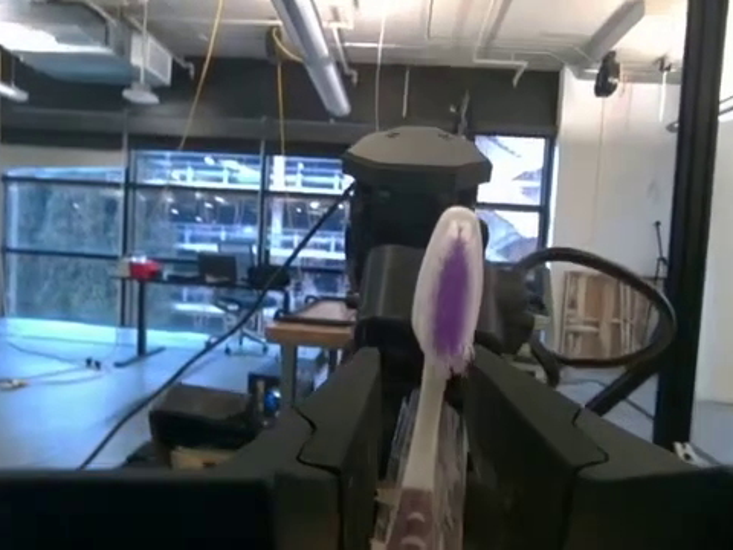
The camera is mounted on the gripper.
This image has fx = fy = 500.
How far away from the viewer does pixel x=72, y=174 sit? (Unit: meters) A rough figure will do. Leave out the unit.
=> 4.8
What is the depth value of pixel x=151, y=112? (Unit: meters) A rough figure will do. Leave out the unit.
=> 4.7
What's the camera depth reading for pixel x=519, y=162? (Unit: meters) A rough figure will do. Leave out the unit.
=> 4.4
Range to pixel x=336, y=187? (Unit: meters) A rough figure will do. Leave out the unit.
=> 4.6
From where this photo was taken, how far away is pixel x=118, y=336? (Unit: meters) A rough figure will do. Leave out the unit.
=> 4.6
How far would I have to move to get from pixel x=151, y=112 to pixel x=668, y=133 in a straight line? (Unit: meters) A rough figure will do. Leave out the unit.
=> 4.7
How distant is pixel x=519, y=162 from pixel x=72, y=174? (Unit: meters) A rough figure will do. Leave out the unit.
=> 4.2
